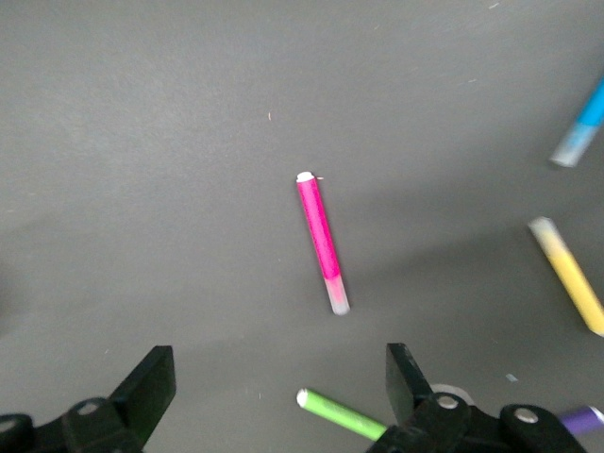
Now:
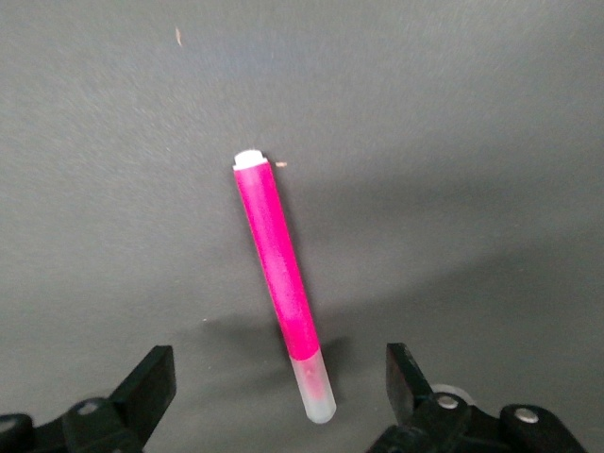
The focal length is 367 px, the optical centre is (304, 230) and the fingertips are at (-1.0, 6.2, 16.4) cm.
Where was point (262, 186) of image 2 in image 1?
[314, 192]
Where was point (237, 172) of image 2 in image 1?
[299, 183]
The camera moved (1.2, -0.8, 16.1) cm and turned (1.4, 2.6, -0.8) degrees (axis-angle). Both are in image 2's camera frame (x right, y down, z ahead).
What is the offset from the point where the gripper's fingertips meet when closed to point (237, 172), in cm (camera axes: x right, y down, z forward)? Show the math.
In image 1: (299, 183)
Lens distortion: small
With the camera's turn undone = (299, 183) rotated by (-1.4, -2.6, 0.8) degrees = (283, 192)
Parallax in x = 283 - 237 = 46 px
Pixels from centre = 283 - 304 = -21 px
Depth = (focal length * move right - pixels from centre * move ahead) / parallax = (367 * 1.2 - (-21) * 16.1) / 46 = (440.4 - (-338.1)) / 46 = 778.5 / 46 = 16.9 cm
Right of the camera = (x - centre x) * depth / focal length = (237 - 304) * 16.9 / 367 = -3.1 cm
Down from the camera = (y - centre y) * depth / focal length = (172 - 230) * 16.9 / 367 = -2.7 cm
From the fingertips = (right, down, depth) - fingertips = (-3.1, -2.7, 16.9) - (-1.0, 6.2, 16.4) = (-2.1, -8.9, 0.5) cm
Is that point where the fingertips would close? no
